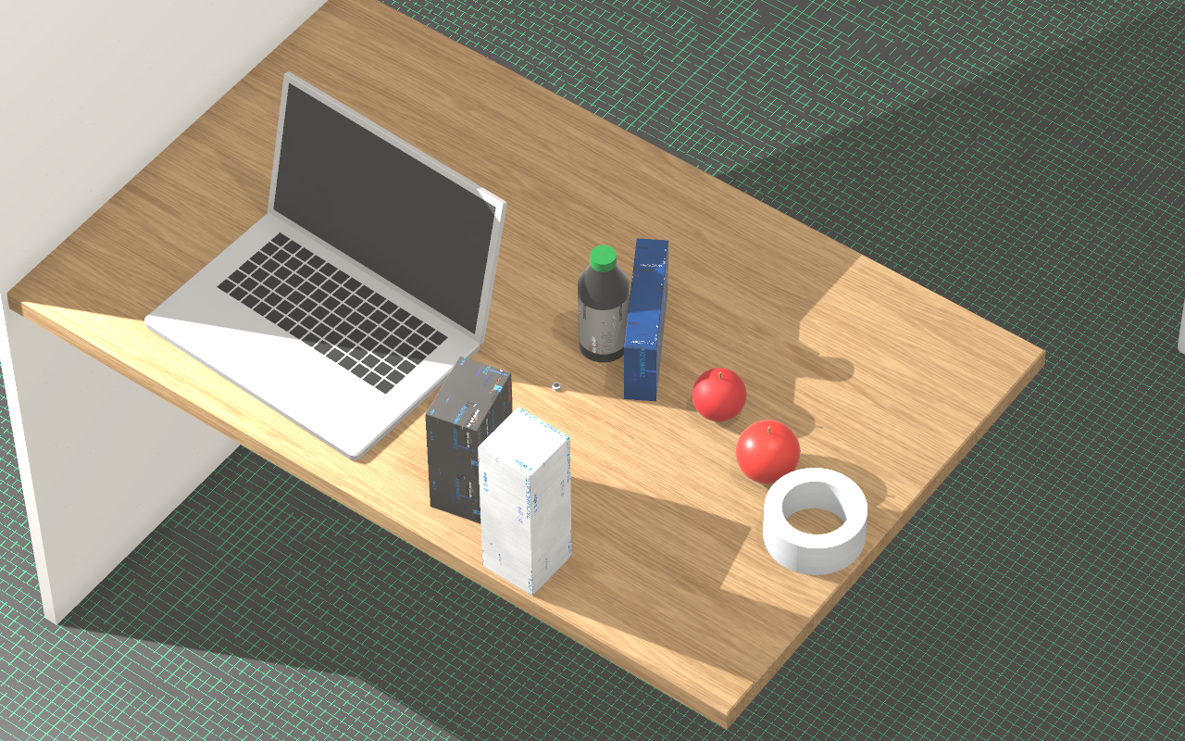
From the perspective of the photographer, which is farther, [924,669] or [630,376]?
[924,669]

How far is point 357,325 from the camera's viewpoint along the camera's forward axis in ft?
15.991

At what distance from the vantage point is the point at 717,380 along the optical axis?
4.757 meters

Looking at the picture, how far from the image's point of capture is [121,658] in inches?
211.49

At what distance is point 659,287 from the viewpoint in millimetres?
4803

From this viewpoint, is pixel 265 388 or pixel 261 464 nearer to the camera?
pixel 265 388

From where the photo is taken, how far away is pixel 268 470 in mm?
5574

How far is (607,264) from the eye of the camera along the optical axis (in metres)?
4.744

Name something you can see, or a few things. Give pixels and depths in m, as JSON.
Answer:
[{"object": "laptop", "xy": [344, 278], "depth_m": 4.921}]

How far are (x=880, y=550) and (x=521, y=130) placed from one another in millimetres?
757

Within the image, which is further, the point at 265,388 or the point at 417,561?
the point at 417,561

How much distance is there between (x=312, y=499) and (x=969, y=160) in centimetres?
109.8

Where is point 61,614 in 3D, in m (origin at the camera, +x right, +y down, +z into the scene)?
(-0.689, 0.316, 5.405)

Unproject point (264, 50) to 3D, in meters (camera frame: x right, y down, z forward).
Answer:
(-0.407, -0.397, 5.168)

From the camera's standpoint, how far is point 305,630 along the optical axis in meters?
5.399

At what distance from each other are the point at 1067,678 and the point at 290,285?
45.93 inches

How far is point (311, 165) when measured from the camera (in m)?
4.906

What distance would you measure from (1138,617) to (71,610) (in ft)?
4.546
